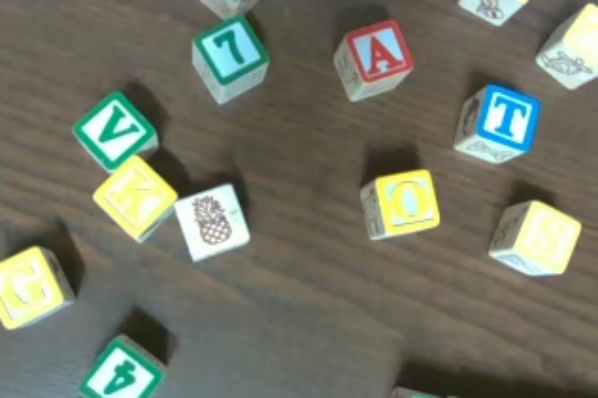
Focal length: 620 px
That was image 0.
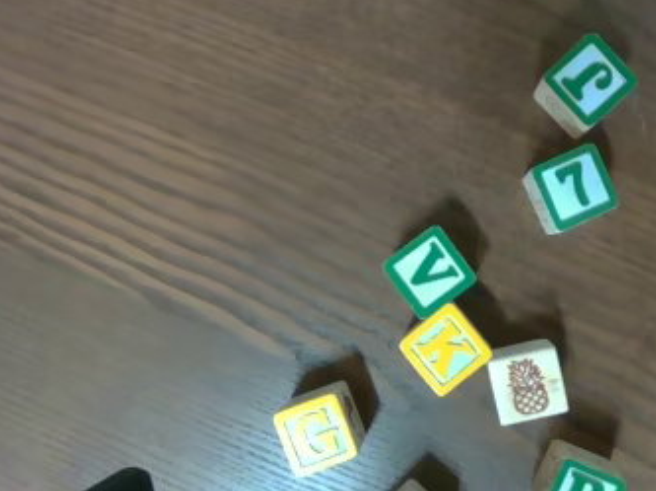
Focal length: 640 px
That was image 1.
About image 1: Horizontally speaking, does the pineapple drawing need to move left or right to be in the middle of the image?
left
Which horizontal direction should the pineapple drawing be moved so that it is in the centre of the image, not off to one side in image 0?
right
